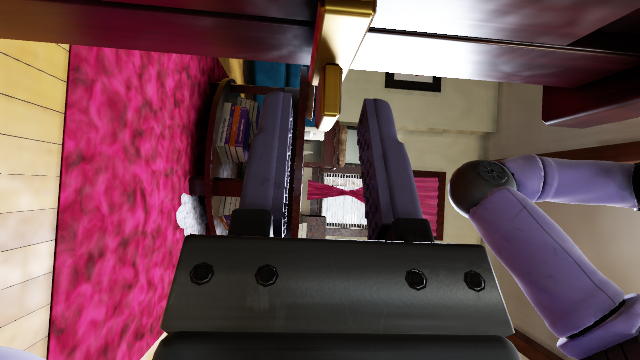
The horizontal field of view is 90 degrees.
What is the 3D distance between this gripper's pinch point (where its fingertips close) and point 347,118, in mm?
3233

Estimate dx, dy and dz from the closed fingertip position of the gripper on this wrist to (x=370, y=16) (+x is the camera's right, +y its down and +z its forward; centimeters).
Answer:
(1.2, -1.8, -3.9)

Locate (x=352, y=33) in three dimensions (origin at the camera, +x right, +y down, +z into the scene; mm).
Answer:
(10, -44, 97)

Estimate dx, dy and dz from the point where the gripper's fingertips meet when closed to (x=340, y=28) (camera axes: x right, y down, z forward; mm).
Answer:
(4, -18, -33)

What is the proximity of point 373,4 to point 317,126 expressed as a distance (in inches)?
2.46

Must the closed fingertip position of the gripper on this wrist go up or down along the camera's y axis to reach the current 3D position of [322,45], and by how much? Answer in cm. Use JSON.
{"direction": "up", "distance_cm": 1.8}

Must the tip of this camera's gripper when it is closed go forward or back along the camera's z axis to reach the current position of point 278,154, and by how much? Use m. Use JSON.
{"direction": "back", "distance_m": 0.027}

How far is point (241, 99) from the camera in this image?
1.734m

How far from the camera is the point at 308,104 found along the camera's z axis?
163.4cm

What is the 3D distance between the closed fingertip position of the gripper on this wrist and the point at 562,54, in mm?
97

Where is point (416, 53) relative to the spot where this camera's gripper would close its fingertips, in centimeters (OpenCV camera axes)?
(3.8, -2.6, 0.7)

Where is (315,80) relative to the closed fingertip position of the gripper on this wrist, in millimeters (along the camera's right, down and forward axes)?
(-4, -17, 14)

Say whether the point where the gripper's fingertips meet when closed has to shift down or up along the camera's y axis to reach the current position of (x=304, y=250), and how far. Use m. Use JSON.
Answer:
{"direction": "down", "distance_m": 0.042}

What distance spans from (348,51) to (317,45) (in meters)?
0.011

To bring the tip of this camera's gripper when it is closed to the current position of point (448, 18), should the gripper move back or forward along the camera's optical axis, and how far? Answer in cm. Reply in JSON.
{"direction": "back", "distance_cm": 2.5}

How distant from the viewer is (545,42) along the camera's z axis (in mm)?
115

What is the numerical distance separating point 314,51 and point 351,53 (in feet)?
0.044

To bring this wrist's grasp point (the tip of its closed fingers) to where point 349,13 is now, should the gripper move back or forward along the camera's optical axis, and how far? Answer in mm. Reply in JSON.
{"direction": "back", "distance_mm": 40}

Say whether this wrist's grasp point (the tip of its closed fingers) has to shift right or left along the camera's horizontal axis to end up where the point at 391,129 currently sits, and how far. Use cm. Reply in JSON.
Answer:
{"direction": "right", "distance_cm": 2.3}

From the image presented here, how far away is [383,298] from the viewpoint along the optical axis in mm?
65
